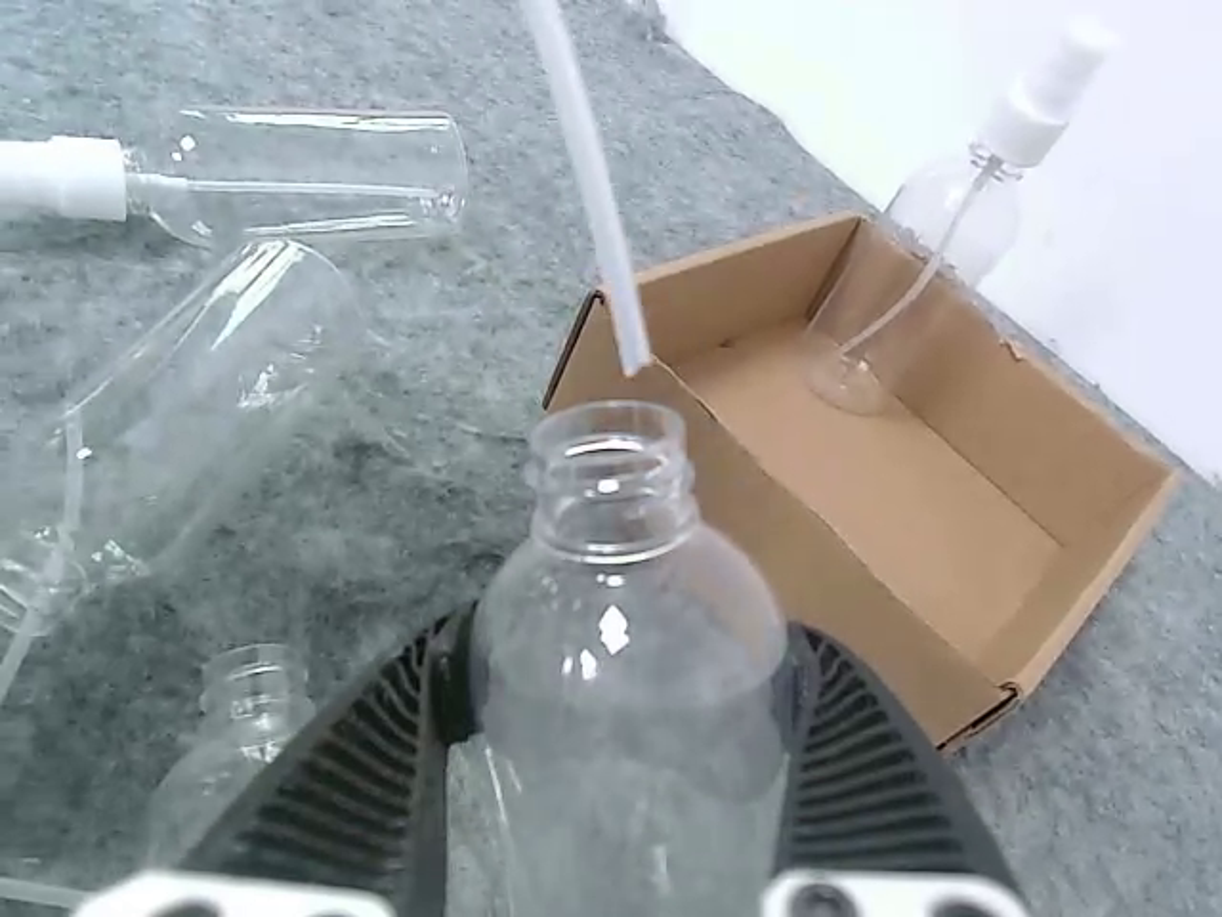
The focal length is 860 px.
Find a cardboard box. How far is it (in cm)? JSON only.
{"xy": [948, 533], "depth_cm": 31.9}
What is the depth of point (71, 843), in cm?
16.4
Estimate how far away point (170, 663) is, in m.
0.192
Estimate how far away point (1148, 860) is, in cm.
25.8
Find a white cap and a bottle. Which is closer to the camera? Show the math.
White cap: pixel (1028, 119), depth ≈ 26.6 cm
Bottle: pixel (631, 639), depth ≈ 10.8 cm
Compare the depths: 10.8 < 26.6
Closer: bottle
